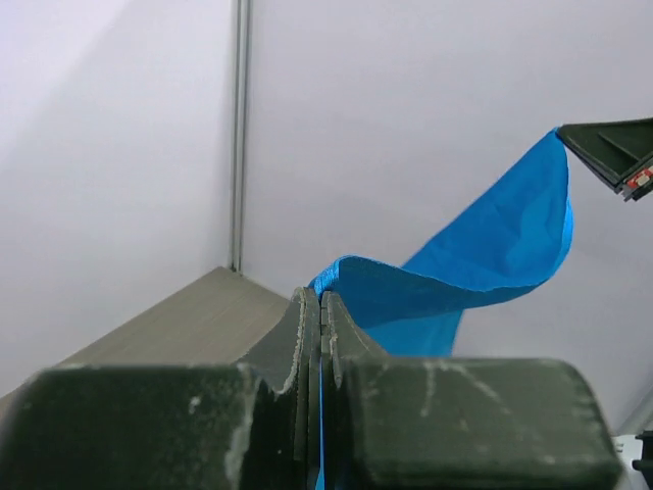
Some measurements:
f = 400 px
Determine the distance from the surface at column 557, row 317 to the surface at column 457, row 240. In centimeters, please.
about 53.4 cm

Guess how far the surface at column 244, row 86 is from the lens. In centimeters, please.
about 94.1 cm

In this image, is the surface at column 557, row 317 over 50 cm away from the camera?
yes

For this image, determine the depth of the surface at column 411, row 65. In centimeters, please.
about 74.9 cm

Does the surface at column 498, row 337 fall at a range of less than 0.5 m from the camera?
no

